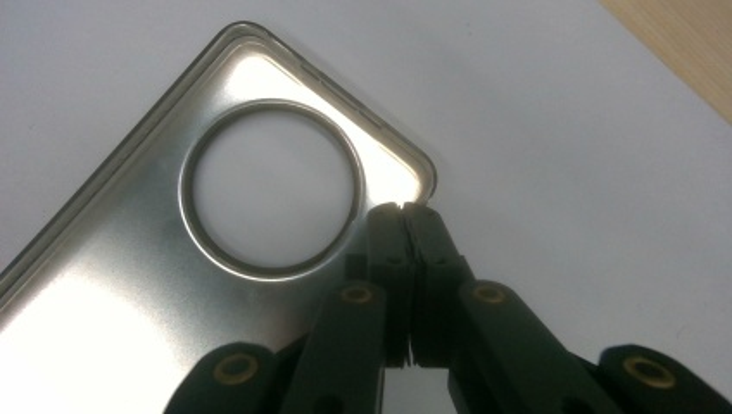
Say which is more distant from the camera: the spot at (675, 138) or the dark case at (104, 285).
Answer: The spot at (675, 138).
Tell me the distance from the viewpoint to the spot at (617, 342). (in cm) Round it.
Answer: Roughly 13 centimetres.
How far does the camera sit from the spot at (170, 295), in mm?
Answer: Roughly 91 millimetres.
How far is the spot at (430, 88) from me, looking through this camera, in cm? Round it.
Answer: Roughly 13 centimetres.
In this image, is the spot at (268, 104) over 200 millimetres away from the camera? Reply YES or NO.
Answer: NO.
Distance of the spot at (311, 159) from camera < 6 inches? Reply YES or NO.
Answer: YES.
